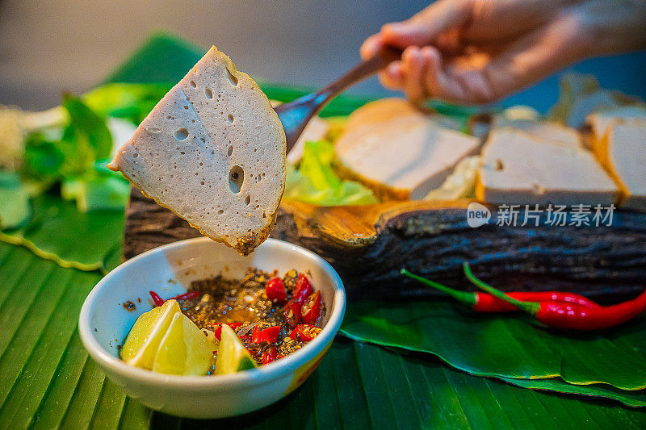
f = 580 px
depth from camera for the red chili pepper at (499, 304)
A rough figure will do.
300 mm

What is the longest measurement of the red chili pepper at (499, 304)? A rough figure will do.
103 mm

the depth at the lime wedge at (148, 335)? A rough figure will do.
223 mm

